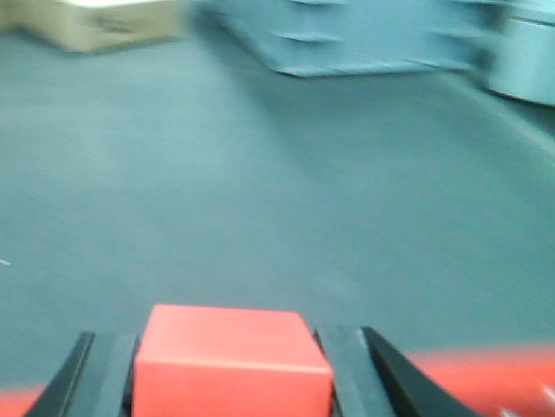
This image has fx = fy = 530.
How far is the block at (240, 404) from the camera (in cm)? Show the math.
Actual size ≈ 3.2 cm
Edges: (133, 401), (330, 407)
Apparent size = sqrt((330 - 133)^2 + (407 - 401)^2) = 197 px
Depth = focal length * actual size / apparent size = 530 * 3.2 / 197 = 8.6 cm
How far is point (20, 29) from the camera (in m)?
1.124
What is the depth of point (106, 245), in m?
0.466
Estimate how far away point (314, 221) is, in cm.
52.4
